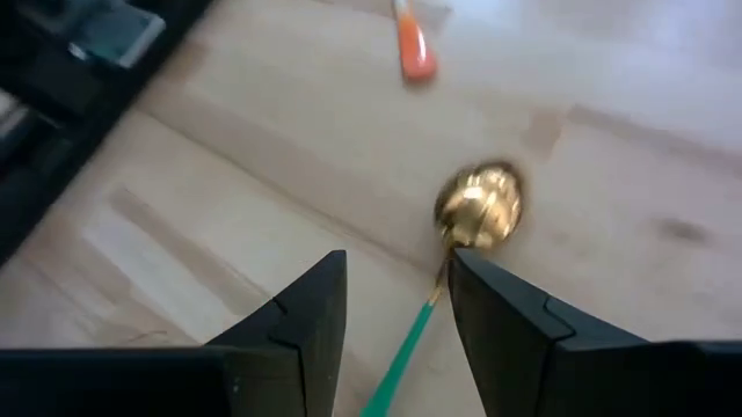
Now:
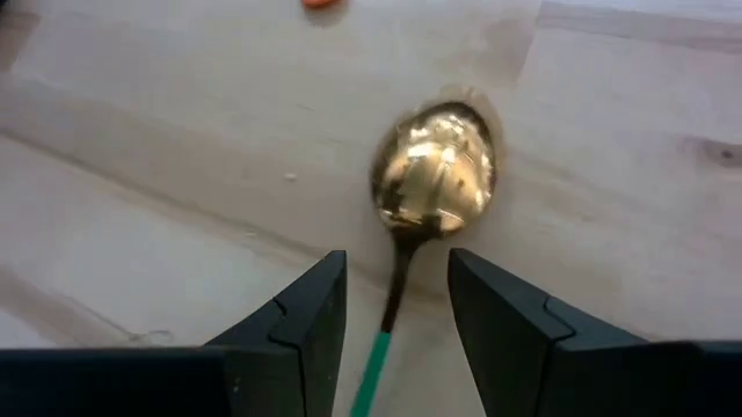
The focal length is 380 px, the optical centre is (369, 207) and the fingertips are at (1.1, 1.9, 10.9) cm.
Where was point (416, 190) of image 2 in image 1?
[466, 218]
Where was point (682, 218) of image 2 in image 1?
[643, 273]
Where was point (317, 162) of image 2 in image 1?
[399, 188]
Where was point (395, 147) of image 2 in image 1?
[456, 187]
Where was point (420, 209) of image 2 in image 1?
[467, 231]
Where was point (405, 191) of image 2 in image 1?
[458, 218]
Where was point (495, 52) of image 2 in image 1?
[536, 134]
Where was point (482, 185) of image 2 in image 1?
[510, 223]
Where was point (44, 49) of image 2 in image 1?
[210, 73]
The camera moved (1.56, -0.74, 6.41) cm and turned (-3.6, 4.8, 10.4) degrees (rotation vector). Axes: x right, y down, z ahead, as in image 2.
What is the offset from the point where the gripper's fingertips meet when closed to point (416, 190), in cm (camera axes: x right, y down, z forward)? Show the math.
In image 1: (466, 218)
Lens distortion: small
Without the rotation = (466, 218) rotated by (3.6, -4.8, -10.4) degrees = (431, 180)
Disparity in x = 431 − 416 = 15 px
Pixels from centre = 431 − 369 = 62 px
Depth = (focal length × move right − pixels from centre × move ahead) ÷ disparity = (380 × 1.56 − 62 × 6.41) ÷ 15 = (592.8 − 397.42) ÷ 15 = 195.38 ÷ 15 = 13.0 cm
Right of the camera = (x − centre x) × depth ÷ focal length = (416 − 369) × 13.0 ÷ 380 = 1.6 cm
Down from the camera = (y − centre y) × depth ÷ focal length = (190 − 207) × 13.0 ÷ 380 = -0.6 cm
From the fingertips = (right, down, depth) − fingertips = (1.6, -0.6, 13.0) − (1.1, 1.9, 10.9) = (0.5, -2.5, 2.1) cm
Between the fingers? no
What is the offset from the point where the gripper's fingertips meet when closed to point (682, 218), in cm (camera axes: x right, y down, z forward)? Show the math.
In image 1: (643, 273)
Lens distortion: small
Without the rotation = (643, 273) rotated by (3.6, -4.8, -10.4) degrees = (601, 201)
Disparity in x = 601 − 682 = -81 px
Pixels from centre = 601 − 369 = 232 px
Depth = (focal length × move right − pixels from centre × move ahead) ÷ disparity = (380 × 1.56 − 232 × 6.41) ÷ (-81) = (592.8 − 1487.12) ÷ (-81) = -894.32 ÷ (-81) = 11.0 cm
Right of the camera ≈ 9.2 cm
Down from the camera ≈ 0.3 cm
From the fingertips = (right, down, depth) − fingertips = (9.2, 0.3, 11.0) − (1.1, 1.9, 10.9) = (8.1, -1.6, 0.1) cm
Between the fingers? no
